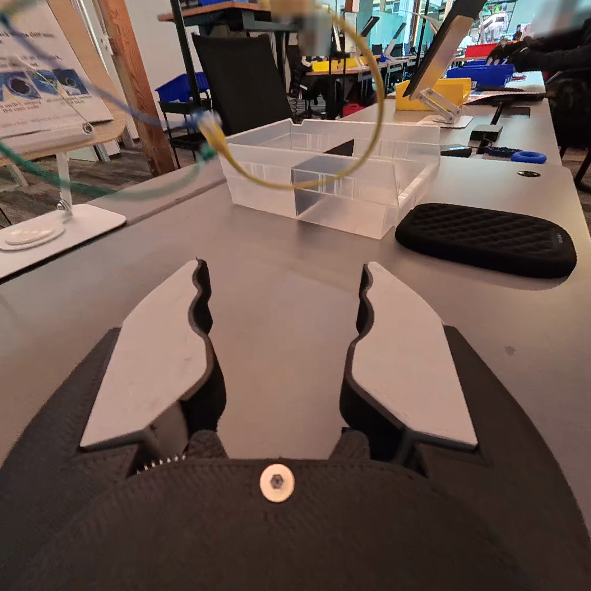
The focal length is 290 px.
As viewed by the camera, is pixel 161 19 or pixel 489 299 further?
pixel 161 19

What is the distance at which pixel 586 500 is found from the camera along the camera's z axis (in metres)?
0.165

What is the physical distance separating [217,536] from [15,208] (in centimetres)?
358.3

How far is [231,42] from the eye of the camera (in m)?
0.931

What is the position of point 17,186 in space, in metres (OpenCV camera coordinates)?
(-3.028, -1.196, 2.980)

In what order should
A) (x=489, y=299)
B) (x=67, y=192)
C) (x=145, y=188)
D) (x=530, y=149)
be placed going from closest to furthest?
1. (x=489, y=299)
2. (x=67, y=192)
3. (x=145, y=188)
4. (x=530, y=149)

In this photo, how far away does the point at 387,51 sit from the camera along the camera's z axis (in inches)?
183.07

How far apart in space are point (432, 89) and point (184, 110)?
5.783 feet

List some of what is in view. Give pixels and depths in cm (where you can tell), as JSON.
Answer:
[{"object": "clear plastic divided bin", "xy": [317, 174]}, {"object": "blue ethernet cord", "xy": [41, 54]}, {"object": "thin yellow ethernet cord", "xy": [381, 97]}, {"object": "white stand", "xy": [94, 222], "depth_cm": 44.9}, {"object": "grey tabletop", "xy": [277, 243], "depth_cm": 38.7}]

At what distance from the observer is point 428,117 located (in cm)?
115.5

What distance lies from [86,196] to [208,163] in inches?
105.35

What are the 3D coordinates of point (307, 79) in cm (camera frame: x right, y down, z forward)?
(17.2, -327.2, 420.9)

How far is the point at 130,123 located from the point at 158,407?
5253mm

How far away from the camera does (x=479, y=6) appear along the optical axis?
935 mm

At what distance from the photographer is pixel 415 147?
0.463 m

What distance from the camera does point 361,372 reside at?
0.249 ft

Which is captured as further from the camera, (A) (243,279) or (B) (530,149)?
(B) (530,149)

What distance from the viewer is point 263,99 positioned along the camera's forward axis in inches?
42.44
